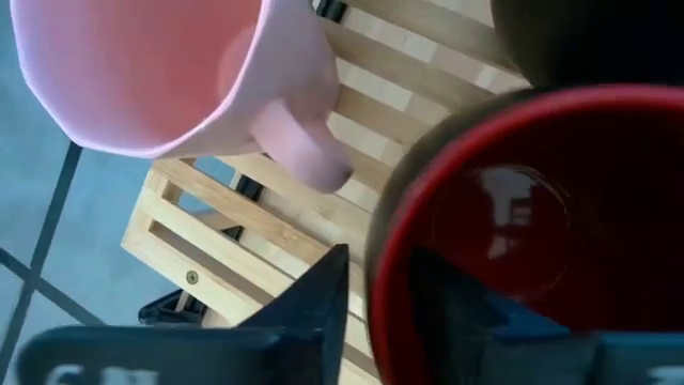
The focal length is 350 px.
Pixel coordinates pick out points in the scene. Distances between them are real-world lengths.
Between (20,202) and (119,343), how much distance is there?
221.7 cm

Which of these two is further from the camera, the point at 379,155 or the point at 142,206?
the point at 142,206

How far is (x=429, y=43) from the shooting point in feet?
0.57

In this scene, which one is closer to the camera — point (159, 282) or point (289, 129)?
point (289, 129)

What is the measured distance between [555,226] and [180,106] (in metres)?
0.18

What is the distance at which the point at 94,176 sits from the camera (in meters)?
1.52

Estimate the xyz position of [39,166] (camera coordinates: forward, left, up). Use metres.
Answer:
(1.594, 1.427, 0.139)

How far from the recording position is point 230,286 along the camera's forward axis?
0.680 feet

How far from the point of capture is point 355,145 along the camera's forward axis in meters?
0.18

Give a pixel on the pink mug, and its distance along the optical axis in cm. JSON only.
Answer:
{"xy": [159, 75], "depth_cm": 14.4}

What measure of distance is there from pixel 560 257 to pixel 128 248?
250 millimetres

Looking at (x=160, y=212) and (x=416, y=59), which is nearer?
(x=416, y=59)

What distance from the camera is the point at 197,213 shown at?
214 millimetres

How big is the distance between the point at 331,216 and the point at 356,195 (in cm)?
1.8

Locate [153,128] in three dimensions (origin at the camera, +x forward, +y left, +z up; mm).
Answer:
(130, 72, 25)

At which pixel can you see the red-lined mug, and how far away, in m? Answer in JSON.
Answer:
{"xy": [534, 214], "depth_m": 0.158}

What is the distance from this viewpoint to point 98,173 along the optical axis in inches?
59.38

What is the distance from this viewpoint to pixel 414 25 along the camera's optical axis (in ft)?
0.57

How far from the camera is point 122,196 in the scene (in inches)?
58.44
